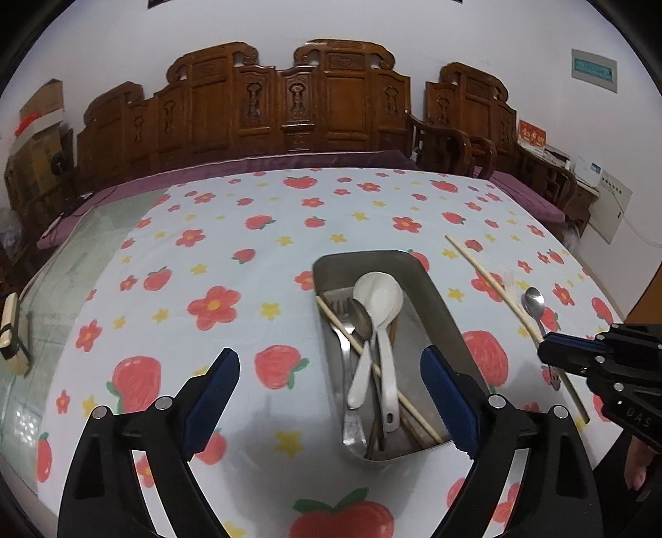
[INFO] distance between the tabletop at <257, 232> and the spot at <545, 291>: 50.7 cm.
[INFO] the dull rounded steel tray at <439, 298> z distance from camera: 23.5 cm.
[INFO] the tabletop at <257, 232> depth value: 40.6 cm.
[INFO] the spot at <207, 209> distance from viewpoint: 47.2 cm.
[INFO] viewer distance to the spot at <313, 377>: 22.8 cm.
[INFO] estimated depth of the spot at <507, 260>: 37.4 cm.
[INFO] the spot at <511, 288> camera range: 32.3 cm.
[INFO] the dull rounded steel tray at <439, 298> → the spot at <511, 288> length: 19.4 cm.
